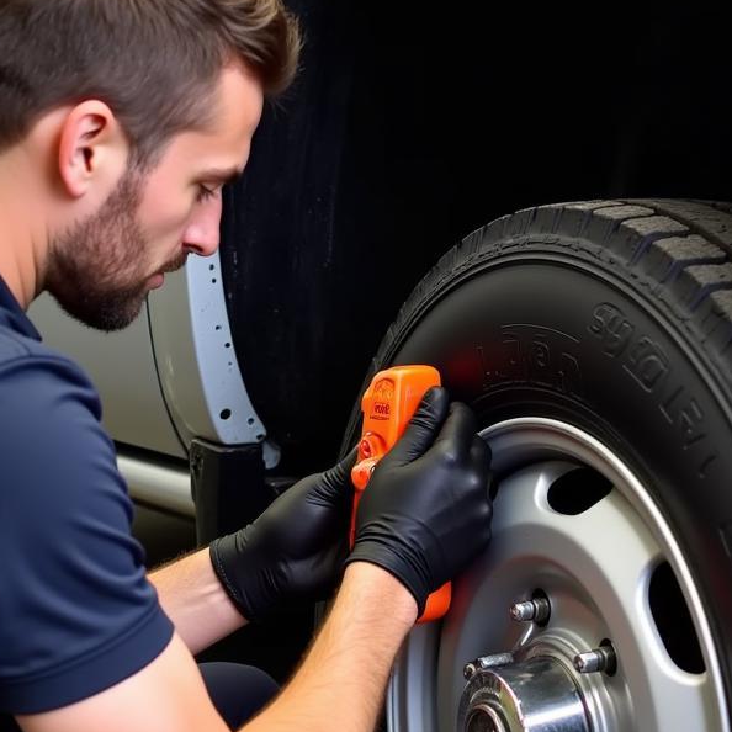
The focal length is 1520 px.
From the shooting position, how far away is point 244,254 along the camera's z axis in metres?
1.75

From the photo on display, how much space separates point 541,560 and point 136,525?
1.74m

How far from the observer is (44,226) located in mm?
1251

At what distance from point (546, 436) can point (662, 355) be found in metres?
0.22

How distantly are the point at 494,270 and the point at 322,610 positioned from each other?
48 centimetres

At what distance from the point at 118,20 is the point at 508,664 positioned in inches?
24.9

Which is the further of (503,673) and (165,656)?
(503,673)

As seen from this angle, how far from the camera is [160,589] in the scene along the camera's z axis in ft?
5.51

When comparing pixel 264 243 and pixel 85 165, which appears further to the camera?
pixel 264 243

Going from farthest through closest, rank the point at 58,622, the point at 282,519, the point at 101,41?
the point at 282,519 → the point at 101,41 → the point at 58,622

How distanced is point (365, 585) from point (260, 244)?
20.8 inches

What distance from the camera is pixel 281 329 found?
1.80 m

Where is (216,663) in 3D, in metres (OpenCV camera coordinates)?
(-0.16, 0.33, 1.69)

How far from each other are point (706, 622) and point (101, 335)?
1.10m

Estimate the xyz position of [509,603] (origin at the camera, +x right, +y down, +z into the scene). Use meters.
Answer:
(0.13, 0.22, 1.41)

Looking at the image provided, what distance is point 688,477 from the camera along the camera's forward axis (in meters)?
1.12

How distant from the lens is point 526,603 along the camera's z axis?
136 cm

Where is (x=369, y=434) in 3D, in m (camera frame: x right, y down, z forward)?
(0.00, 0.07, 1.54)

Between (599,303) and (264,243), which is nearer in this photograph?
(599,303)

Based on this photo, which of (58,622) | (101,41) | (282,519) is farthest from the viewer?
(282,519)

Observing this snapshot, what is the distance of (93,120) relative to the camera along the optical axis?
122 cm

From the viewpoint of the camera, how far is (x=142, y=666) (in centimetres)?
106

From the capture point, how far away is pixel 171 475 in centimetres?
212
